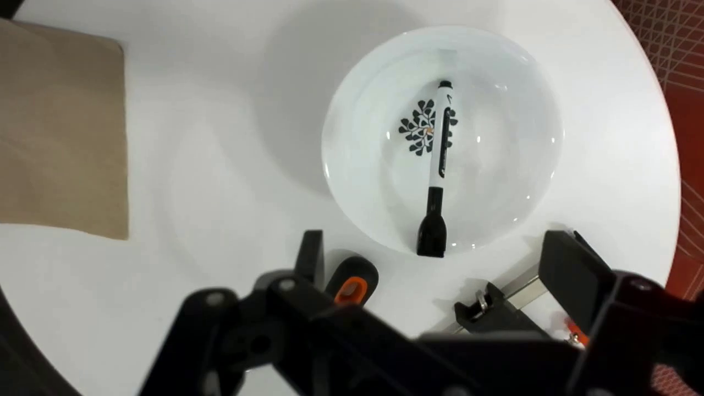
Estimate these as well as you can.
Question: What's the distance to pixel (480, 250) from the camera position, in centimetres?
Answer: 35.1

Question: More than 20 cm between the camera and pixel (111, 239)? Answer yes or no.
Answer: Yes.

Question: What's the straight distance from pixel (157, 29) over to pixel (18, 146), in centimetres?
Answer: 14.5

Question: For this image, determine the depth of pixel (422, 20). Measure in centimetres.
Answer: 27.7

